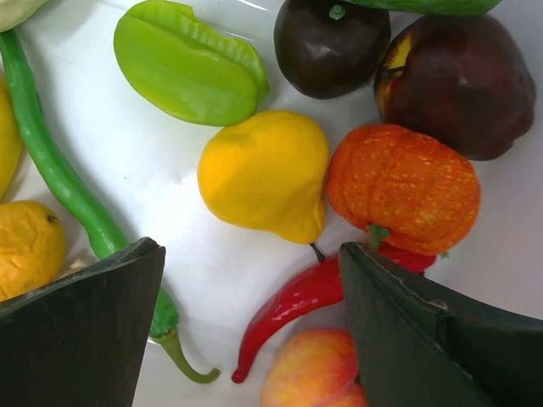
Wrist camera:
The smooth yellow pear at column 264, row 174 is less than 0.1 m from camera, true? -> No.
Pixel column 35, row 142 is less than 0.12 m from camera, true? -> No.
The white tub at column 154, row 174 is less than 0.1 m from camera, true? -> No.
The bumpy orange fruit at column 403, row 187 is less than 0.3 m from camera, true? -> Yes.
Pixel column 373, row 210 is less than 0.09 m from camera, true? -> No.
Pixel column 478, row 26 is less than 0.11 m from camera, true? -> No.
